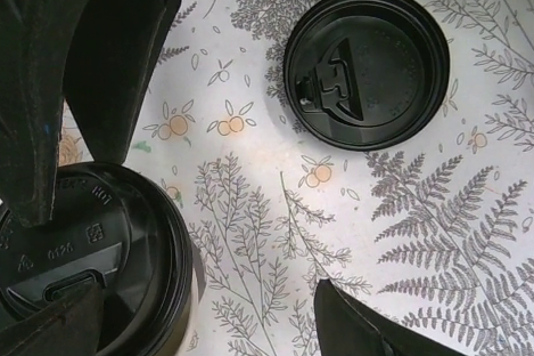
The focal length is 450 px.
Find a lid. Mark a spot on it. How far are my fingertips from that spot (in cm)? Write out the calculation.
Where the fingertips would meet: at (208, 294), depth ≈ 14.9 cm
Lid: at (367, 55), depth ≈ 26.1 cm
Ahead = object depth - fingertip depth = 26.1 - 14.9 = 11.2 cm
Right of the fingertips ≈ 9.2 cm
Down from the fingertips ≈ -12.5 cm
Total distance = √(ahead² + right² + down²) = √(11.2² + 9.2² + (-12.5)²) = 19.1 cm
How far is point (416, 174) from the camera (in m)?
0.262
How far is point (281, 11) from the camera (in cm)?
27.3
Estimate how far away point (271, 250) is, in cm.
27.5
